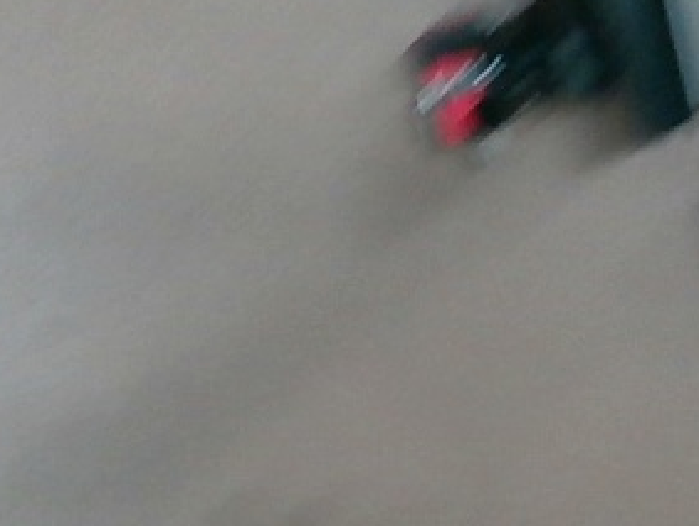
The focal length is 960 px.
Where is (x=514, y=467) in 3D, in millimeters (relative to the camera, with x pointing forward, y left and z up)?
(278, -47, -59)

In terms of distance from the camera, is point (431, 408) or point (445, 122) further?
point (431, 408)

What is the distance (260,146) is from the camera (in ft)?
0.832

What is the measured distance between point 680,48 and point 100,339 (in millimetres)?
170

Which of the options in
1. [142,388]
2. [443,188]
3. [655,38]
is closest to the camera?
[655,38]

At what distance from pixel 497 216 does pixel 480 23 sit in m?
0.051

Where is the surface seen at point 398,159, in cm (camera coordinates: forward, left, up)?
(25.3, -1.3, 2.7)

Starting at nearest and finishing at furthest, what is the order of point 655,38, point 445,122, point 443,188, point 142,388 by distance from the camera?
point 655,38
point 445,122
point 443,188
point 142,388

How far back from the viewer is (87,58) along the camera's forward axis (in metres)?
0.248

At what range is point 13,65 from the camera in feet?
0.820

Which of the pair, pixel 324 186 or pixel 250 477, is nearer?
pixel 324 186

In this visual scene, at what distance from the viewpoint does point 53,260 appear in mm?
265

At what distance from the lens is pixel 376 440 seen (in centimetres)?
27.8

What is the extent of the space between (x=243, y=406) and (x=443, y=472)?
6.1 cm

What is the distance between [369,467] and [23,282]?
11.3 centimetres

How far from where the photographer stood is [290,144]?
0.831 ft

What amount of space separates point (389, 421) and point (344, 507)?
3.1 cm

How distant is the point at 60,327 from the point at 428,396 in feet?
0.351

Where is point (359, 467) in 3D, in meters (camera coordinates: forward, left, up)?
(0.280, -0.003, -0.060)

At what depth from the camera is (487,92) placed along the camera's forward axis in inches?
8.95

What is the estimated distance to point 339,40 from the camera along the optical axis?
245mm

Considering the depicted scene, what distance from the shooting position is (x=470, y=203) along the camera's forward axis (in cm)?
25.6
